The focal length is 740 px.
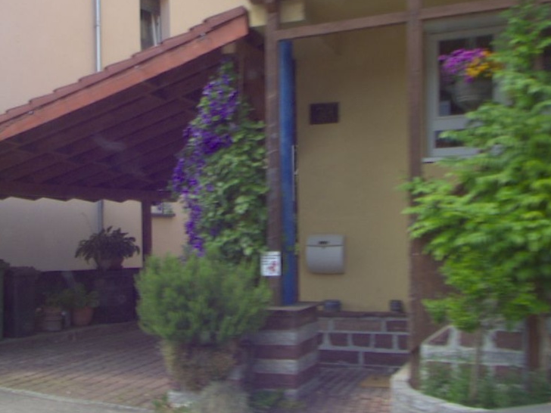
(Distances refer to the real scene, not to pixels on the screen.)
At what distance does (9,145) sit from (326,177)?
3576mm

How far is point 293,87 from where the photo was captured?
6863mm

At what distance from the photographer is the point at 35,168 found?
9240 millimetres

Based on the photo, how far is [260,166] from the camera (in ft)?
22.1

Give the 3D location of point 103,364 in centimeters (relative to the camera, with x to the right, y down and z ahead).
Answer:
(-202, 177, 843)

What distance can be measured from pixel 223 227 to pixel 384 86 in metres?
2.33

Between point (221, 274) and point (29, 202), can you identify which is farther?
point (29, 202)

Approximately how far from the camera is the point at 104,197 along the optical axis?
10.9 metres

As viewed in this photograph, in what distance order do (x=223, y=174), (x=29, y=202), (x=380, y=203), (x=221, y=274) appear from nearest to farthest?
(x=221, y=274) < (x=223, y=174) < (x=380, y=203) < (x=29, y=202)

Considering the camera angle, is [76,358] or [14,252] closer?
[76,358]

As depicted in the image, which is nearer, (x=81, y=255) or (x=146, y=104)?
(x=146, y=104)

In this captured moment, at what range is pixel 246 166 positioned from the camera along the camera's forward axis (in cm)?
663

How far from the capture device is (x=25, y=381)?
7.26 metres

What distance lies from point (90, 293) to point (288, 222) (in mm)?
5197

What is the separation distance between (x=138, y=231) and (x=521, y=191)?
852 cm

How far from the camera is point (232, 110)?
675cm

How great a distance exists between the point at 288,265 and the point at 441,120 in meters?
2.27

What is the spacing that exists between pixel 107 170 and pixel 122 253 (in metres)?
1.61

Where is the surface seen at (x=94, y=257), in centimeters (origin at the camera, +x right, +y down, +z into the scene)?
(-271, 72, 1085)

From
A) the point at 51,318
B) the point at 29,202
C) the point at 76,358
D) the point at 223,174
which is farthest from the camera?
the point at 29,202

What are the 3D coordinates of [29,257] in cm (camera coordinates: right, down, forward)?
(-372, 73, 1086)

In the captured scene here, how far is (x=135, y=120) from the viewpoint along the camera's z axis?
8.75 m

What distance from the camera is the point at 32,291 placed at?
975 cm
